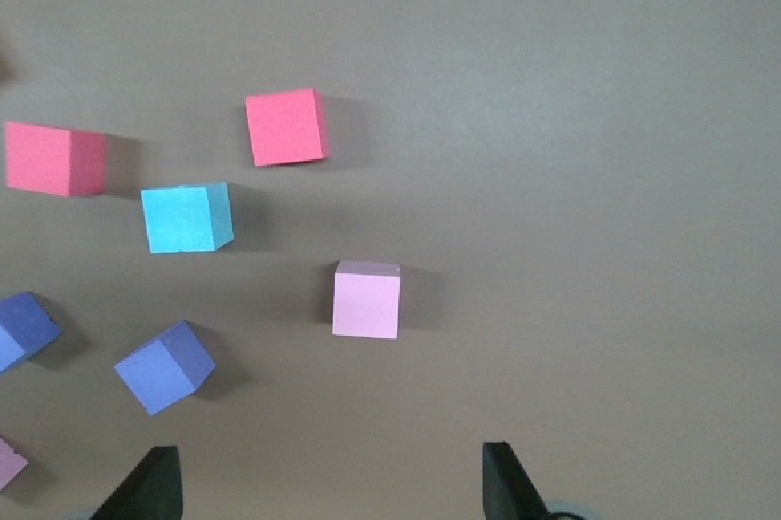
Suppose the light blue block at 187,216 was accidentally set down in the small matte hot-pink foam cube at 61,162's spot. To return it, should it go left or right in this view? Format: JSON

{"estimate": "right"}

Is the light blue block at 187,216 neither left of the centre nor in the exact middle of the photo? Format: JSON

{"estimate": "no"}

With a barrier placed midway between the pink block at 288,130 and the small matte hot-pink foam cube at 61,162, which side of it in the image, right or left, would the arm reach to grab the pink block at 288,130? Format: JSON

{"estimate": "right"}

With y growing downward, would a filter keeping objects whose y is smaller than the y of the pink block at 288,130 keep the light blue block at 187,216? Format: JSON

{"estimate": "no"}

